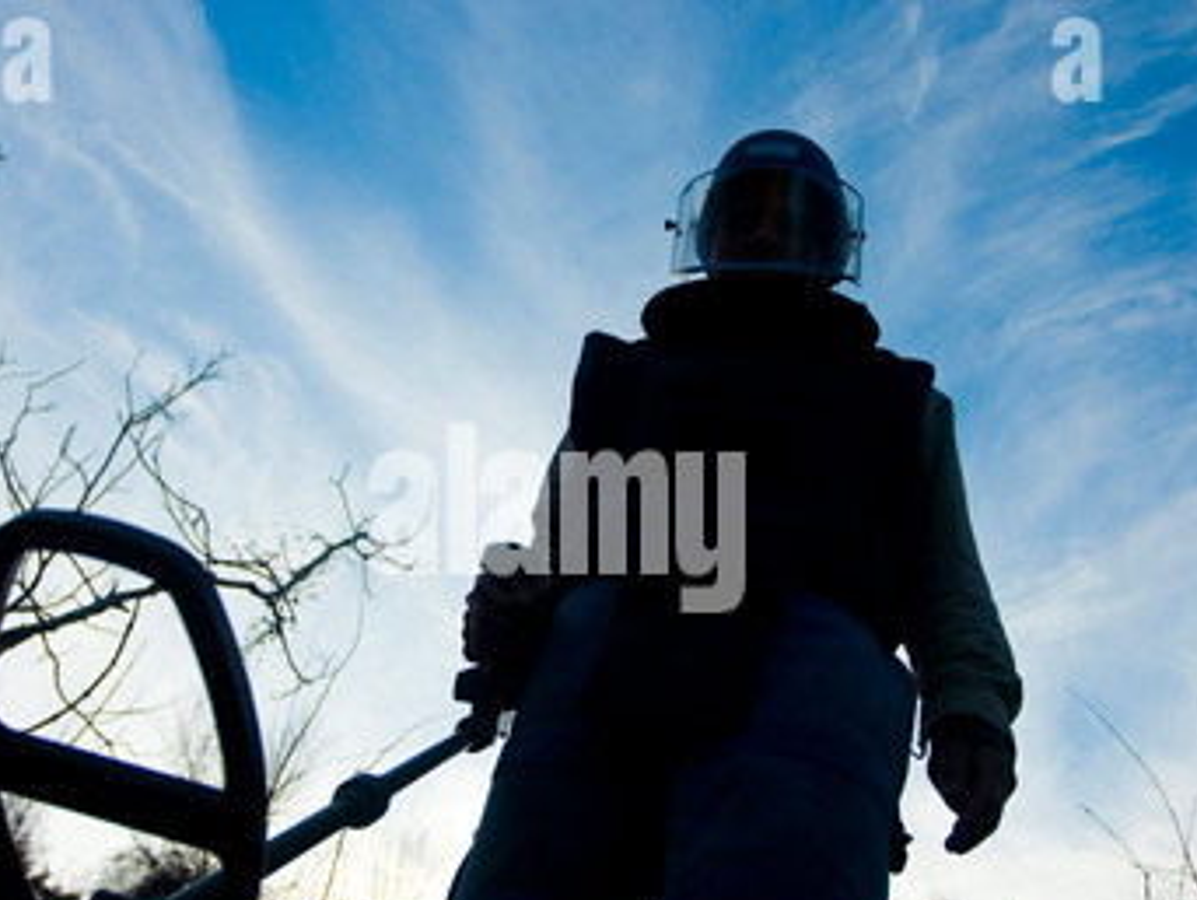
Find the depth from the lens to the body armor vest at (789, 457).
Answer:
About 1.413 metres from the camera.
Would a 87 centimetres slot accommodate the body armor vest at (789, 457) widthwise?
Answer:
yes
